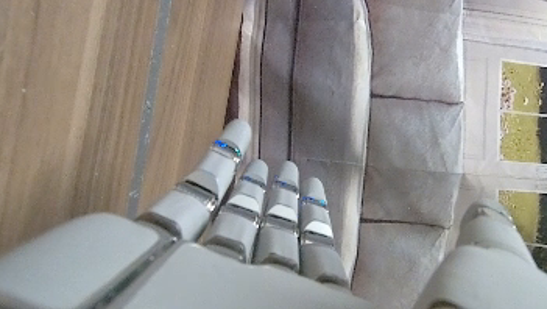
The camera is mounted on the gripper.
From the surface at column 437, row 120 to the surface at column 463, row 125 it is 43 mm.
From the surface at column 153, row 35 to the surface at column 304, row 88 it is 285 mm.
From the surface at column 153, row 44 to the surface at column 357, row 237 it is 394 mm.
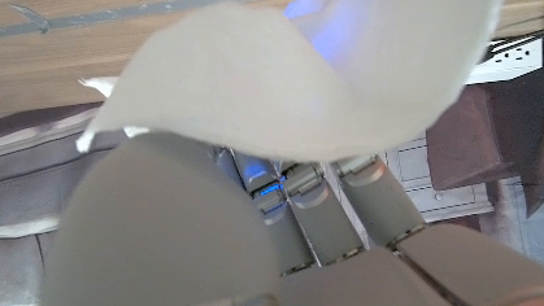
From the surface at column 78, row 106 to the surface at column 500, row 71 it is 772 mm.
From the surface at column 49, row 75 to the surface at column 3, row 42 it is 104 mm.
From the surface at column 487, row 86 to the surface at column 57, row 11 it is 680 mm.
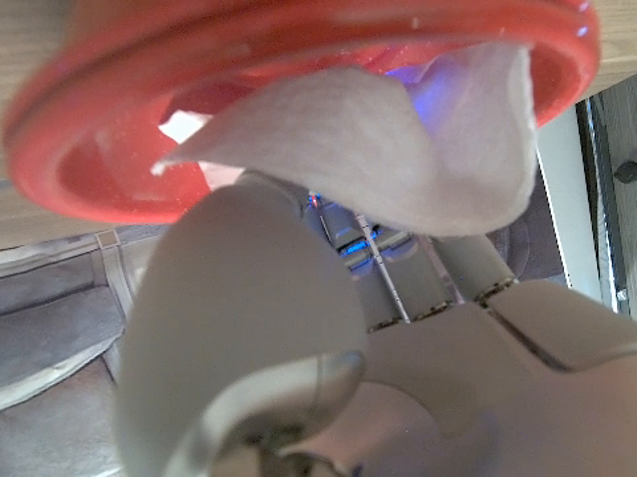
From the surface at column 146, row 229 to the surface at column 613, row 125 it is 1866 mm.
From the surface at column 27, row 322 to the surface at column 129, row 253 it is 157 mm.
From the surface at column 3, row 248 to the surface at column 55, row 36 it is 495 mm.
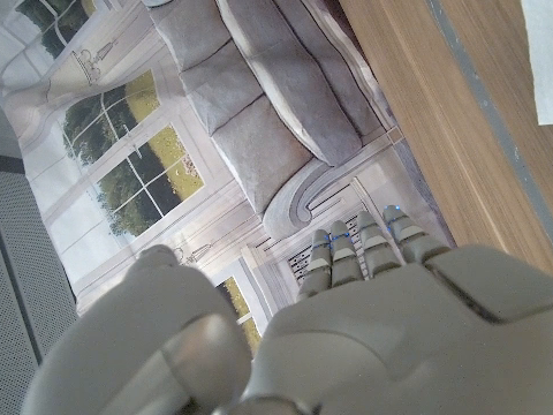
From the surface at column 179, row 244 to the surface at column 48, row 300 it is 965 mm.
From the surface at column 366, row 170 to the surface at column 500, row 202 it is 256 mm.
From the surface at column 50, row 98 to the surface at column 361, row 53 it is 772 mm.
